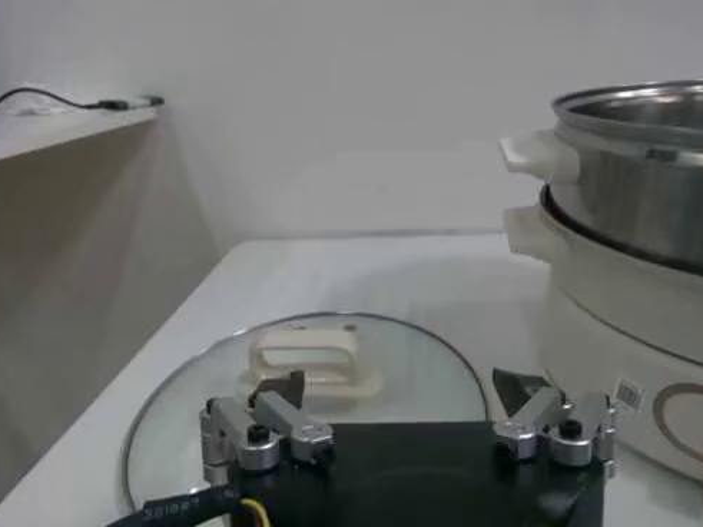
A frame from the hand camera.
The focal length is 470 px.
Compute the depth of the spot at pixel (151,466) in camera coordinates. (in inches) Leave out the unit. 14
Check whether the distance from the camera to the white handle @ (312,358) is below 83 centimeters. yes
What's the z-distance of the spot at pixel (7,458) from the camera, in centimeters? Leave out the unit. 106
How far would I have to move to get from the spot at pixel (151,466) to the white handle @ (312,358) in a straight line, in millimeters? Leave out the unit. 141
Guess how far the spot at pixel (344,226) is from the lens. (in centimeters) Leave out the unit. 73
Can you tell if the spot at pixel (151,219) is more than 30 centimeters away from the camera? yes
